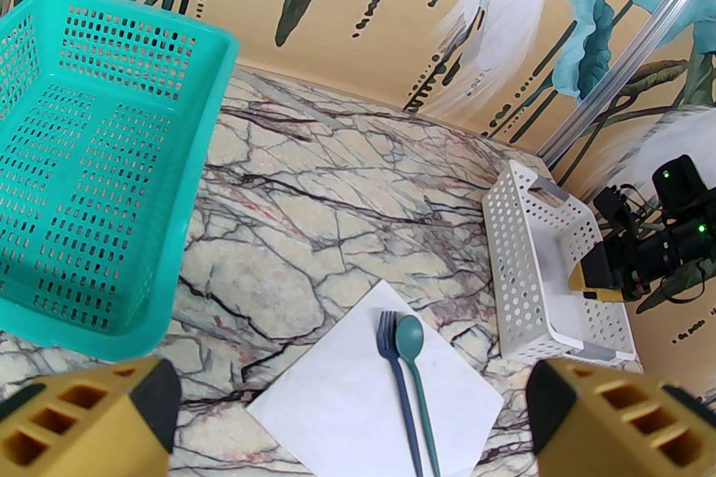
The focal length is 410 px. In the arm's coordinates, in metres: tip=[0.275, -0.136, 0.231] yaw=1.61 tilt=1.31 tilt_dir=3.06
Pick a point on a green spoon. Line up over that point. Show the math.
Green spoon: pixel (408, 339)
Spot straight below the gripper: (206, 453)
Gap right in the image: about 0.168 m
Gap up in the image: about 0.125 m
Image right, in the arm's axes = (cos(yaw), sin(yaw)) = (cos(1.61), sin(1.61)) = (-0.039, 0.999)
Image up, in the arm's axes = (-sin(yaw), cos(yaw)) = (-0.999, -0.039)
Move = gap right * image right + gap up * image up = 0.168 * (-0.039, 0.999) + 0.125 * (-0.999, -0.039) = (-0.131, 0.163) m
New position = tip + move = (0.275, -0.136) + (-0.131, 0.163) = (0.144, 0.027) m
Length of the move = sqrt((-0.131)^2 + 0.163^2) = 0.209 m
Already lined up (within 0.02 m)? 0.209 >= 0.02, so no
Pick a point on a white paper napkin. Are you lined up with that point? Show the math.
White paper napkin: pixel (342, 410)
Spot straight below the gripper: (206, 453)
Gap right in the image: about 0.108 m
Gap up in the image: about 0.054 m
Image right, in the arm's axes = (cos(yaw), sin(yaw)) = (cos(1.61), sin(1.61)) = (-0.039, 0.999)
Image up, in the arm's axes = (-sin(yaw), cos(yaw)) = (-0.999, -0.039)
Move = gap right * image right + gap up * image up = 0.108 * (-0.039, 0.999) + 0.054 * (-0.999, -0.039) = (-0.058, 0.106) m
New position = tip + move = (0.275, -0.136) + (-0.058, 0.106) = (0.217, -0.030) m
Length of the move = sqrt((-0.058)^2 + 0.106^2) = 0.121 m
Lined up (within 0.02 m)? 0.121 >= 0.02, so no
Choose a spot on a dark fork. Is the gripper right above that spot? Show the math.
Dark fork: pixel (400, 391)
Spot straight below the gripper: (206, 453)
Gap right in the image: about 0.163 m
Gap up in the image: about 0.076 m
Image right, in the arm's axes = (cos(yaw), sin(yaw)) = (cos(1.61), sin(1.61)) = (-0.039, 0.999)
Image up, in the arm's axes = (-sin(yaw), cos(yaw)) = (-0.999, -0.039)
Move = gap right * image right + gap up * image up = 0.163 * (-0.039, 0.999) + 0.076 * (-0.999, -0.039) = (-0.082, 0.160) m
New position = tip + move = (0.275, -0.136) + (-0.082, 0.160) = (0.193, 0.024) m
Length of the move = sqrt((-0.082)^2 + 0.160^2) = 0.180 m
Lined up (within 0.02 m)? 0.180 >= 0.02, so no
